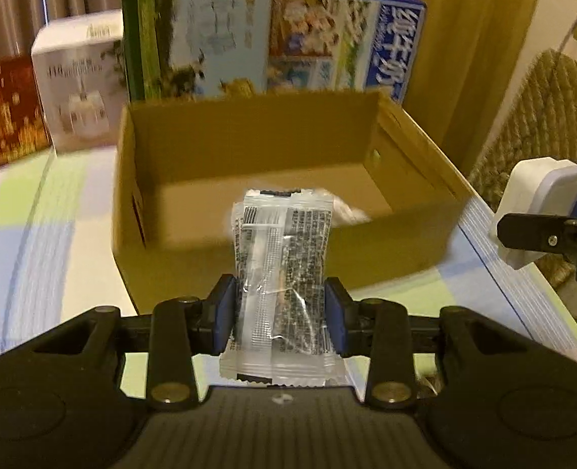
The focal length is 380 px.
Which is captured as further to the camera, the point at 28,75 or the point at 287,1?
the point at 287,1

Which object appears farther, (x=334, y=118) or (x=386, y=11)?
(x=386, y=11)

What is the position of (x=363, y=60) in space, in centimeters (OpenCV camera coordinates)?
(13.0, -29.7, 59.2)

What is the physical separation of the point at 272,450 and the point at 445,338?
5.6 cm

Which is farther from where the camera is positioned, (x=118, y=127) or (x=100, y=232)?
(x=118, y=127)

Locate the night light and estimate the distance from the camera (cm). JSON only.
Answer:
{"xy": [539, 196], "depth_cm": 16.7}

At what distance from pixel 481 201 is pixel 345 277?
1.029 feet

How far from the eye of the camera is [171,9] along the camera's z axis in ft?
1.334

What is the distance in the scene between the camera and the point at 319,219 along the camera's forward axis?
0.162 metres

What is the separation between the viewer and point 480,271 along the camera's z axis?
454 mm

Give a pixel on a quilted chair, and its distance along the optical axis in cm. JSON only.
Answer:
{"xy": [570, 135], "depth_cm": 69.4}

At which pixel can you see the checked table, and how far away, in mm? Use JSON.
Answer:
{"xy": [14, 256], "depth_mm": 380}

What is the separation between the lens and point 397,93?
659mm

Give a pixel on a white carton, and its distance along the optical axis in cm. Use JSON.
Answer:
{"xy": [77, 80], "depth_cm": 43.0}

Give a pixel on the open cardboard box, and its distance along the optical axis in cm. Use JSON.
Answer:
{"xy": [171, 256], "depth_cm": 27.6}

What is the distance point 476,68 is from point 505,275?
0.629 meters

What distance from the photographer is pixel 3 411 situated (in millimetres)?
46

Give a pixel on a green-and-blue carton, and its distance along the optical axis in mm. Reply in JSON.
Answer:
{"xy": [196, 29], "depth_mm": 442}

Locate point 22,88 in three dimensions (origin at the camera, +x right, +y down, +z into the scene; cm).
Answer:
(-38.5, -19.9, 41.4)

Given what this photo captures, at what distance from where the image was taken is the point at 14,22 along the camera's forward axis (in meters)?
0.944

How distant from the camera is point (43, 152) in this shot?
508 mm

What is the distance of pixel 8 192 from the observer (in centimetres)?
44.3

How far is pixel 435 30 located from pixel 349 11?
0.971 ft
